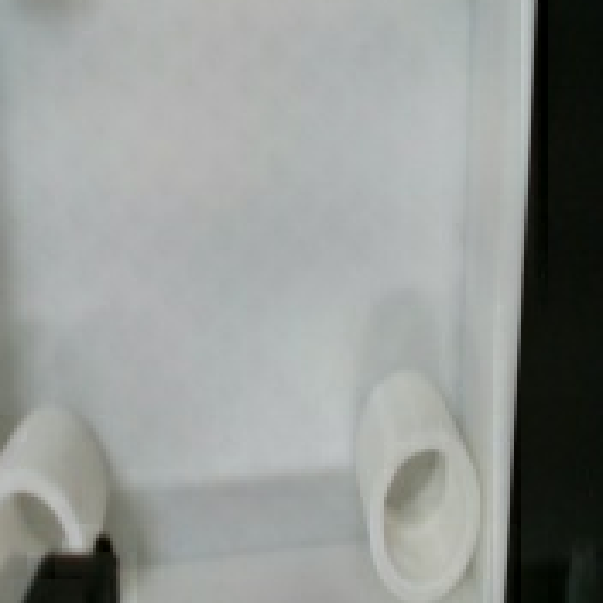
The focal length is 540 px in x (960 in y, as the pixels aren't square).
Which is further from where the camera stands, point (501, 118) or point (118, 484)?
point (118, 484)

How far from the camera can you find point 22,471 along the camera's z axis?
0.150 m

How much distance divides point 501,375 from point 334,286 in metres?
0.053

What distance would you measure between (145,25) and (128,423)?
2.76 inches

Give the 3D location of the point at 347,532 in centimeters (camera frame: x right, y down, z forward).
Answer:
(1.6, 4.5, 18.8)

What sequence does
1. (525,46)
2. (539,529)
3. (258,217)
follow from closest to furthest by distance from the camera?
(525,46) → (258,217) → (539,529)

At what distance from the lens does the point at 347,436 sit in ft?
0.597

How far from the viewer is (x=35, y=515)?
0.175m

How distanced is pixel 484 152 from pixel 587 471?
0.272ft

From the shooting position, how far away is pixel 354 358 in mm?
177

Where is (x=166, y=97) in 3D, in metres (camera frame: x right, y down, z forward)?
(-0.040, -0.034, 0.159)

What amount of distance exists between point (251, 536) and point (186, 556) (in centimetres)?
2.2

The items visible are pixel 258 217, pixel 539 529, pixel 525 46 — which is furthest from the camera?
pixel 539 529

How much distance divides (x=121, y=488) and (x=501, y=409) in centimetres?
12.1

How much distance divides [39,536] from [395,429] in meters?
0.116

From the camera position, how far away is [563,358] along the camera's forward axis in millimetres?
185

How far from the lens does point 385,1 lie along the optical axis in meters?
0.158

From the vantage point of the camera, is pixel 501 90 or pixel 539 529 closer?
pixel 501 90

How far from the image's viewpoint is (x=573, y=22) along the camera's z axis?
0.164m

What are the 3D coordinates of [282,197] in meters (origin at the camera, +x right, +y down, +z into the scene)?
(-0.006, -0.018, 0.166)

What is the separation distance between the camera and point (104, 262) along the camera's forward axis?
6.51 inches

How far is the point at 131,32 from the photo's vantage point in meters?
0.155

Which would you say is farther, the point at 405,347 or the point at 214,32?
the point at 405,347
